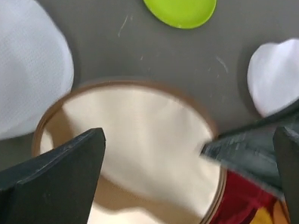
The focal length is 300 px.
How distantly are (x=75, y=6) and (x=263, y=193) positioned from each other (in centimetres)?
41.3

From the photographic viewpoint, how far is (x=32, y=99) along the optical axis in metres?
0.41

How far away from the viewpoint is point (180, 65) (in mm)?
524

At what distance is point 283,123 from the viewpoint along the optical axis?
0.698ft

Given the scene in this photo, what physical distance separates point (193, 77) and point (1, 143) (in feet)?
1.03

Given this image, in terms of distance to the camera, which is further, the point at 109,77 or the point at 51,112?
the point at 109,77

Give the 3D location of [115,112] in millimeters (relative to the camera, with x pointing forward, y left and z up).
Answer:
(234, 25, 0)

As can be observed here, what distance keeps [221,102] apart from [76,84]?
0.26 m

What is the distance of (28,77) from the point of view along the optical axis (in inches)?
15.96

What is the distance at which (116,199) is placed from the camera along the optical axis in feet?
0.78

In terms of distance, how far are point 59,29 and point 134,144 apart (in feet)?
1.01

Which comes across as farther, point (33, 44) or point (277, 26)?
point (277, 26)

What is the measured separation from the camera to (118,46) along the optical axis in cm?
49.6

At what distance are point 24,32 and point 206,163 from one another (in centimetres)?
31.2

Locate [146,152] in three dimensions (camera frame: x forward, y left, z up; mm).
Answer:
(239, 1, -32)

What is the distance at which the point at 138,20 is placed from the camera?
511 millimetres

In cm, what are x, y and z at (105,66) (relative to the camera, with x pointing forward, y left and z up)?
(48.6, 6.9, 7.4)

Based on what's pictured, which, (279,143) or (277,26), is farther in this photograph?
(277,26)

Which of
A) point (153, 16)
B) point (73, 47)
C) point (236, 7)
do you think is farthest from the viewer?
point (236, 7)

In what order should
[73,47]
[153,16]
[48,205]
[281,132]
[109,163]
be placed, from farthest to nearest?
[153,16] → [73,47] → [109,163] → [281,132] → [48,205]

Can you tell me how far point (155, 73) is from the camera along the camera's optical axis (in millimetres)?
509

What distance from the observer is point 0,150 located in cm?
43.1

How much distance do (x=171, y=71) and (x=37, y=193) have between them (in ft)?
1.46
